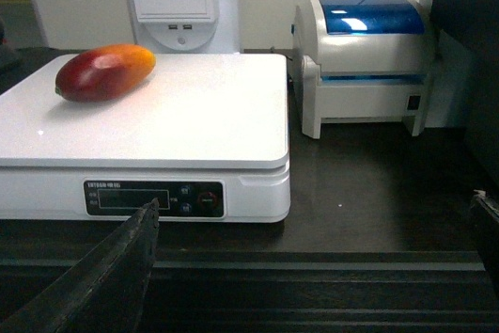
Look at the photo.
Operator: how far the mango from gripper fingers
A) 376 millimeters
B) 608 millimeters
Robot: A) 376 millimeters
